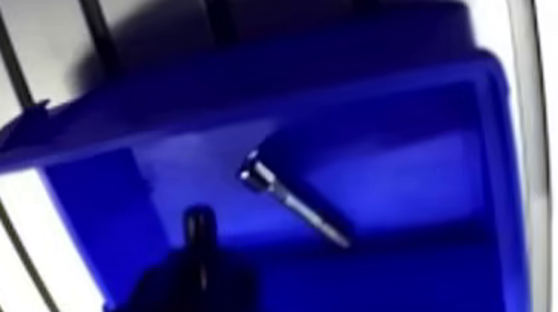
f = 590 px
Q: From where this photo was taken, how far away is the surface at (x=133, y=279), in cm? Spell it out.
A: Twenty-three centimetres
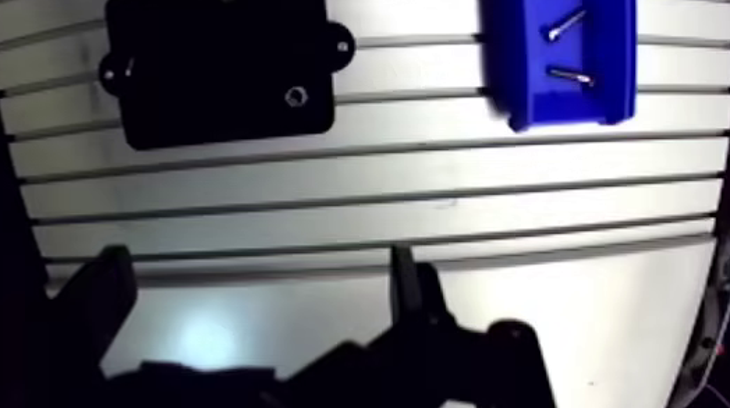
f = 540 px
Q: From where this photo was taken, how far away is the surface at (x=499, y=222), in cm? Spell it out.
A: Fifty-three centimetres
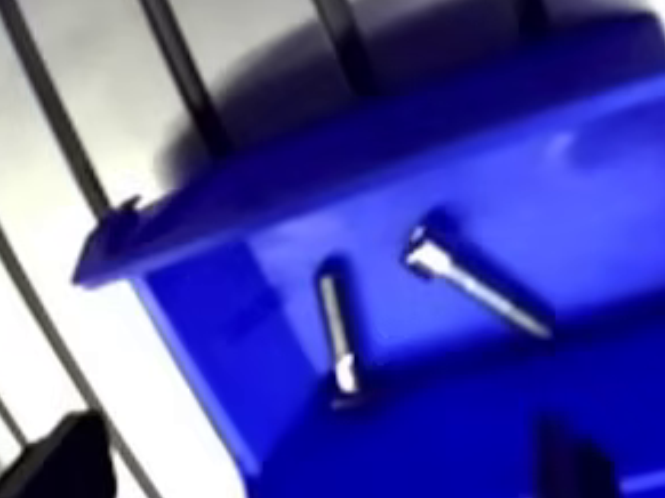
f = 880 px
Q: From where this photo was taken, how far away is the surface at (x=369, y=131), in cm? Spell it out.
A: Twenty-one centimetres
